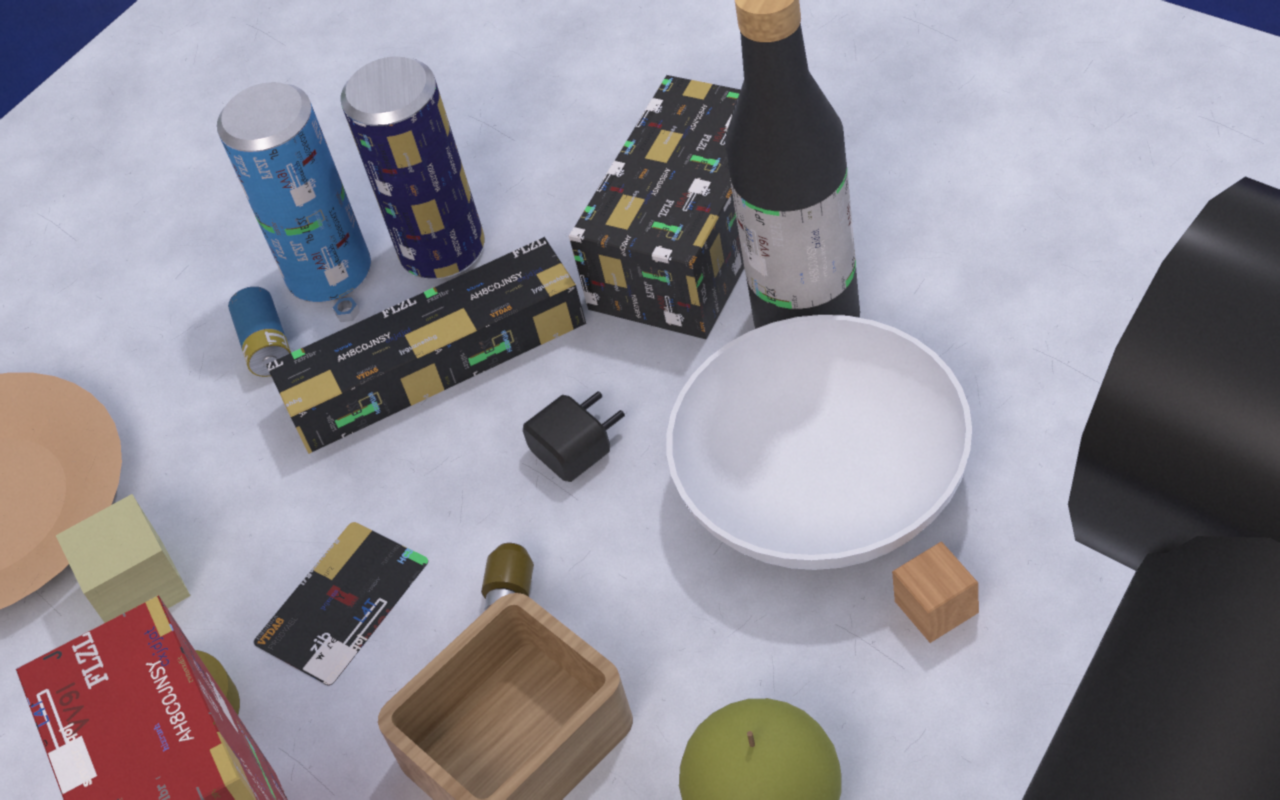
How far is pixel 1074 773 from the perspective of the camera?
1.425 feet

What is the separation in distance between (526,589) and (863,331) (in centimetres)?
22.3

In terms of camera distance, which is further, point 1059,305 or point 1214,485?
point 1059,305

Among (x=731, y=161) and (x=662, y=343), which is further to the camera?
(x=662, y=343)

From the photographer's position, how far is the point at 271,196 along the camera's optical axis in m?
1.040

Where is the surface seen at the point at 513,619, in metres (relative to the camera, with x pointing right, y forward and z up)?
(-0.062, 0.925, -0.108)

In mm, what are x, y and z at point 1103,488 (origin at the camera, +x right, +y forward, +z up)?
(109, 444, -21)

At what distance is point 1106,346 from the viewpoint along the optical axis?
3.308 feet

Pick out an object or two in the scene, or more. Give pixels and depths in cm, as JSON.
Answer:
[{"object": "battery", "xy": [258, 328], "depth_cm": 107.5}, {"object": "charger", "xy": [569, 436], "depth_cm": 99.2}]

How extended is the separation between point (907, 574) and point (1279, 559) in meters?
0.490

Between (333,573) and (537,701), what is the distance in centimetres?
14.2

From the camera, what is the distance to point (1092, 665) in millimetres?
449

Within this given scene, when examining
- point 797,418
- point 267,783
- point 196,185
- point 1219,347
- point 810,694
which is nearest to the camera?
point 1219,347

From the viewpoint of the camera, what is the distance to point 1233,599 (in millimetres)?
420

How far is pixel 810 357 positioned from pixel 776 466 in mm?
64

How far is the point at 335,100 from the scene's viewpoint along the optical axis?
1.226 metres

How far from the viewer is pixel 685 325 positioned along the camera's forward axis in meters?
1.050

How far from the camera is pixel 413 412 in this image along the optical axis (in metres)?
1.053
